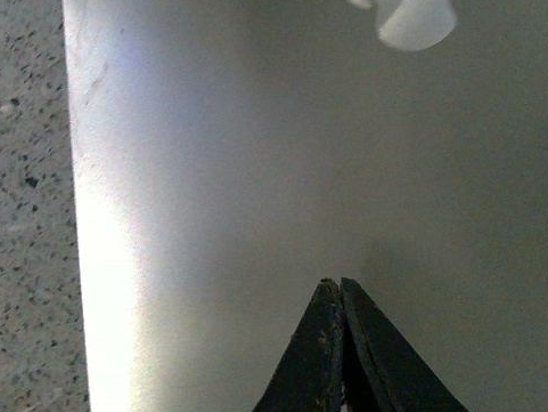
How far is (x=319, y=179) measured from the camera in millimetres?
138

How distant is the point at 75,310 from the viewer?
5.52 inches

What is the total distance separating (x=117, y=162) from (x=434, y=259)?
103mm

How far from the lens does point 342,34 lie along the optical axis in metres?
0.14

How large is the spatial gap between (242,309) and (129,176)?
53mm

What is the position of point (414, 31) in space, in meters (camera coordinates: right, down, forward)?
(0.048, -0.059, 0.150)

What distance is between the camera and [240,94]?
0.14 meters

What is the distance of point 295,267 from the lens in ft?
0.44

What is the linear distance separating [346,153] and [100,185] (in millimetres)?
76

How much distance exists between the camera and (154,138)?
13.9cm

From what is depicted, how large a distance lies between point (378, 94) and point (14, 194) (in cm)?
11.9

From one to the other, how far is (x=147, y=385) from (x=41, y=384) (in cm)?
3.3

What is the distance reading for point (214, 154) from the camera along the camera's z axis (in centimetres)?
13.6

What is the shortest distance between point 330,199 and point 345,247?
1.5 cm

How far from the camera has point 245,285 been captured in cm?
13.3

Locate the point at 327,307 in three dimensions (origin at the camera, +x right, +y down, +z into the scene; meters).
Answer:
(0.010, 0.019, 0.086)

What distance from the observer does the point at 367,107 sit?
0.14m

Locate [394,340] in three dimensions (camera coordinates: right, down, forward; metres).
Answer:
(0.021, 0.023, 0.077)
